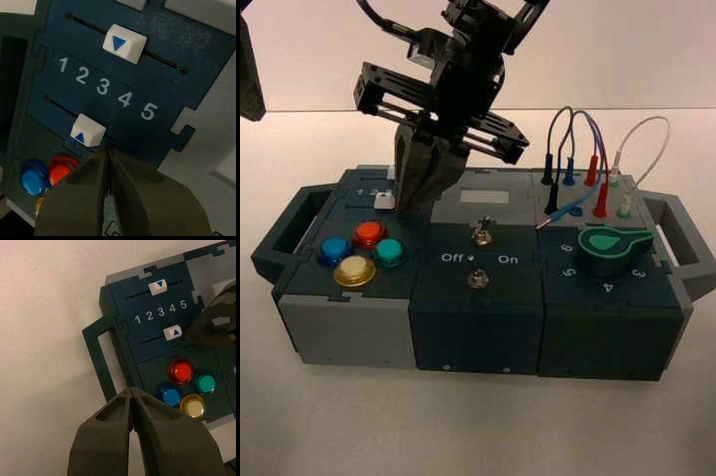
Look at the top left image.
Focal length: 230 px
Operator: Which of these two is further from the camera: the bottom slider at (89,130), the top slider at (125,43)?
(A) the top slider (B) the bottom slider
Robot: B
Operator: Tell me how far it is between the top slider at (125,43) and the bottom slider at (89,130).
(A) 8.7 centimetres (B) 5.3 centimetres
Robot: B
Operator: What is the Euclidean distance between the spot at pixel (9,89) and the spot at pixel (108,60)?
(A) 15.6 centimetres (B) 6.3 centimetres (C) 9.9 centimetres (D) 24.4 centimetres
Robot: C
